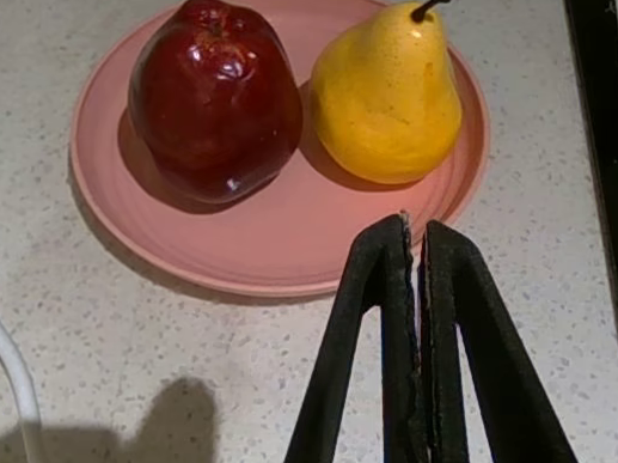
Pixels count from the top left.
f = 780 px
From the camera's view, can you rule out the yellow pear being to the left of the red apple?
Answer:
yes
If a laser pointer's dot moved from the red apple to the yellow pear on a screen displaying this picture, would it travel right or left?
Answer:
right
